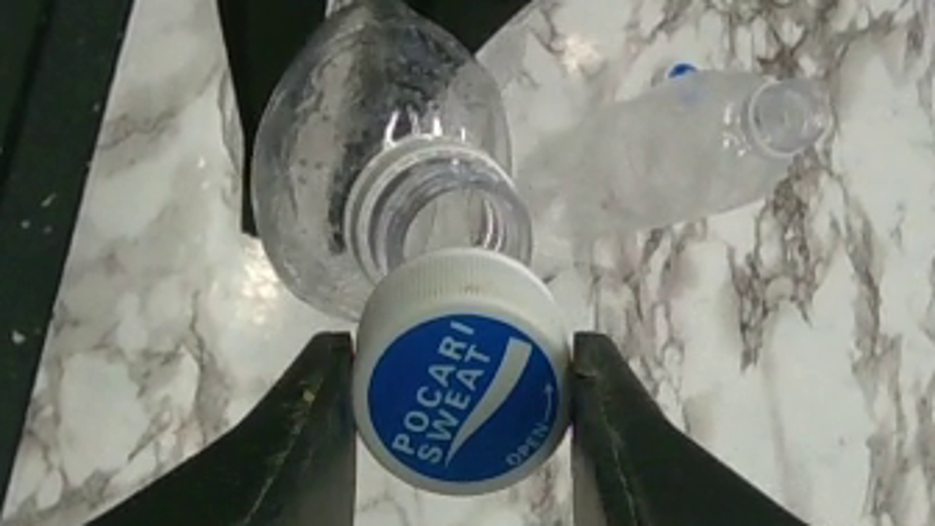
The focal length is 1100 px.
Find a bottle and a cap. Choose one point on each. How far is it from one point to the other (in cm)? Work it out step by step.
Bottle: pixel (694, 148), depth ≈ 46.1 cm
Cap: pixel (460, 377), depth ≈ 13.6 cm
Difference across the image ≈ 9.6 cm
Depth difference = 46.1 − 13.6 = 32.5 cm
Total distance = √(difference across the image² + depth difference²) = √(9.6² + 32.5²) = 33.9 cm
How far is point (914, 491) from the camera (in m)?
0.682
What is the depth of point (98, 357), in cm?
50.6
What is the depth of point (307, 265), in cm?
21.5
